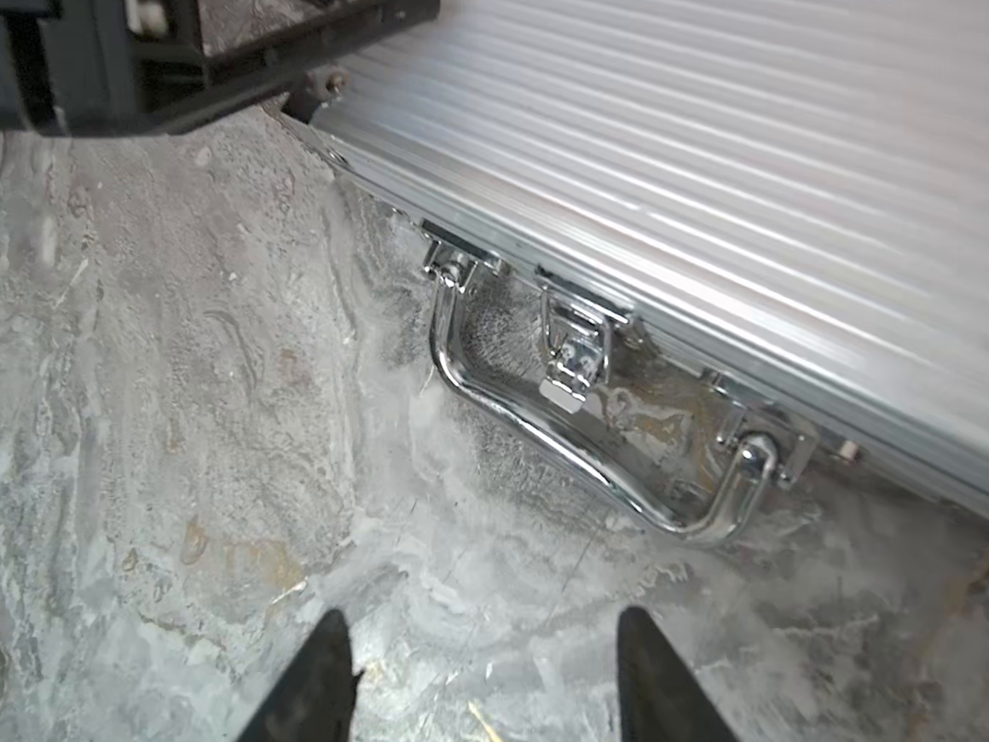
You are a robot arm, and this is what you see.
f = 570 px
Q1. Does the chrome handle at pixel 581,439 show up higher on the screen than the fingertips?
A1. Yes.

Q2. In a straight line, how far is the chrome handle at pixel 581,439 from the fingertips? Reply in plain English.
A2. The chrome handle at pixel 581,439 lies roughly 7.9 cm from the fingertips.

